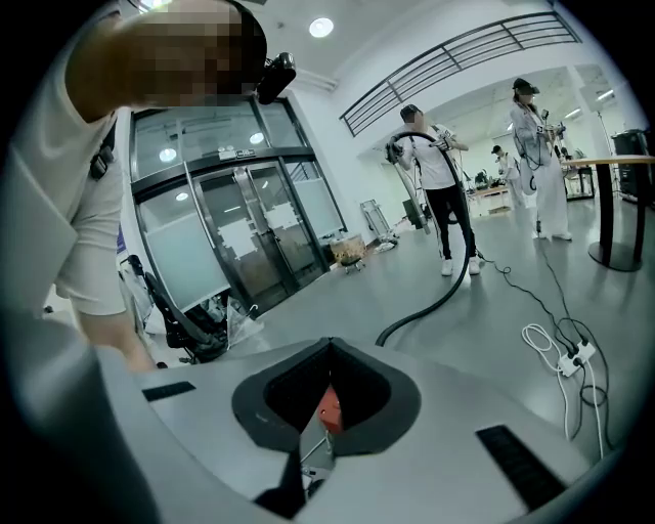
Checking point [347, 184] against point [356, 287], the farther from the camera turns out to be point [347, 184].
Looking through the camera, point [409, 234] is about 3.41 meters away.
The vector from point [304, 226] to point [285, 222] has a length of 0.40 meters.
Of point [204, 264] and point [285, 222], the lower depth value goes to point [204, 264].
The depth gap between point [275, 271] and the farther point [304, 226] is 0.39 meters.
